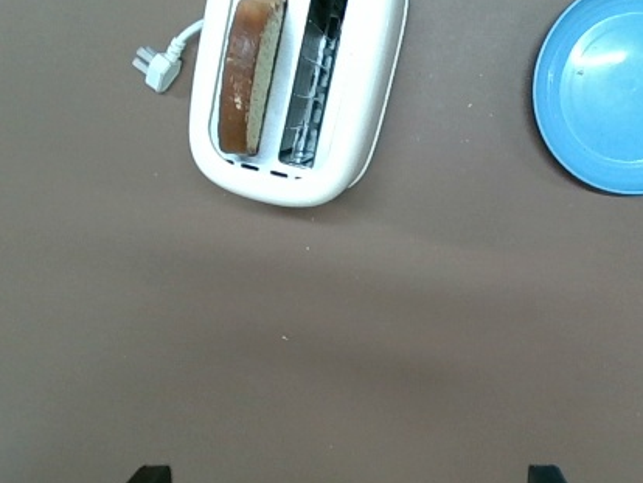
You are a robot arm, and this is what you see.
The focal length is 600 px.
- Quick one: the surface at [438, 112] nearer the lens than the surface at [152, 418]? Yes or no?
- yes
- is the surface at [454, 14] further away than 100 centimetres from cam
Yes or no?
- no
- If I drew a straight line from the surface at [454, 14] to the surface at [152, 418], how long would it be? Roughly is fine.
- 53 centimetres
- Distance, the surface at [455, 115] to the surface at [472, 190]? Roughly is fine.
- 7 centimetres
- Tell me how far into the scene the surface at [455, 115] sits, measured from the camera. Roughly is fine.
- 57 centimetres
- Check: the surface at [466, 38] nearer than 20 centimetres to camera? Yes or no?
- no
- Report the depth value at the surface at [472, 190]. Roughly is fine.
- 59 centimetres
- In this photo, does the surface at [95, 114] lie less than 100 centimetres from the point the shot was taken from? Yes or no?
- yes
